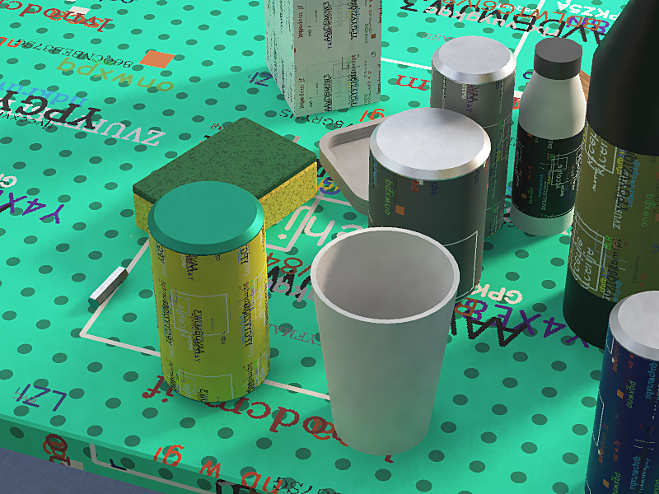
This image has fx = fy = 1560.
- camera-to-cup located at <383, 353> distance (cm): 83.2
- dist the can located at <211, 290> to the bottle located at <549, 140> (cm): 26.3
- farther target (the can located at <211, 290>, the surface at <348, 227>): surface at <348, 227>
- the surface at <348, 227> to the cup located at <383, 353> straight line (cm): 23.8
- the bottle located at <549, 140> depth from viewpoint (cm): 100.1
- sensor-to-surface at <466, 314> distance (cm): 98.9
